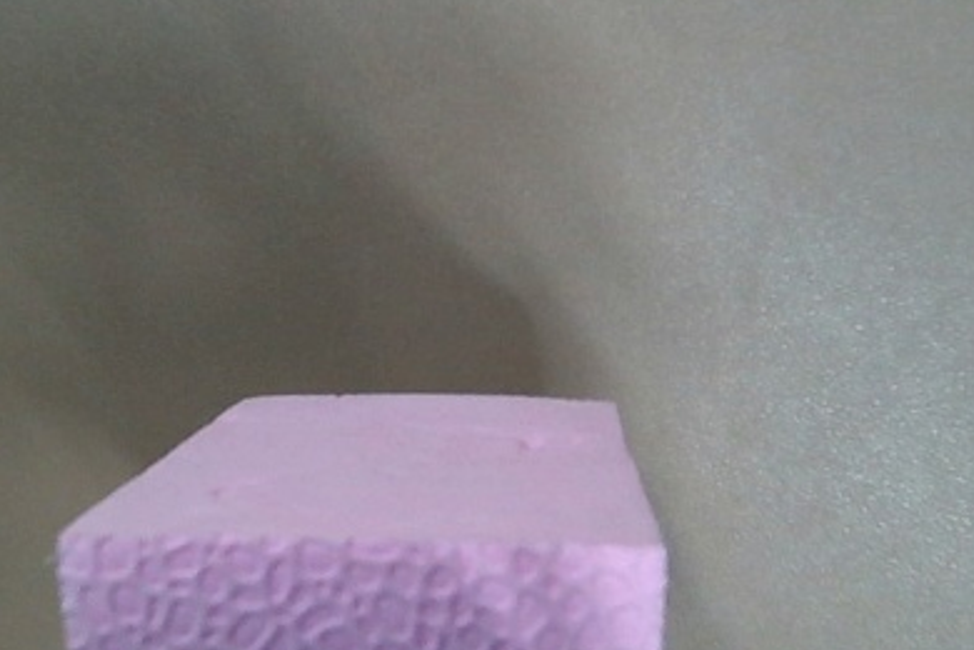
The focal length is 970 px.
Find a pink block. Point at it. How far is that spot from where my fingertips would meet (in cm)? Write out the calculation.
Where the fingertips would meet: at (419, 641), depth ≈ 16.4 cm
Pink block: at (363, 621), depth ≈ 9.9 cm
Forward = object depth - fingertip depth = 9.9 - 16.4 = -6.5 cm
Right of the fingertips ≈ -0.1 cm
Down from the fingertips ≈ -2.6 cm
Distance = sqrt(forward^2 + right^2 + down^2) = sqrt((-6.5)^2 + (-0.1)^2 + (-2.6)^2) = 7.0 cm
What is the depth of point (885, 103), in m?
0.188
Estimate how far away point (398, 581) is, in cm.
9.8
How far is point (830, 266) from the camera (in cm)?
19.3
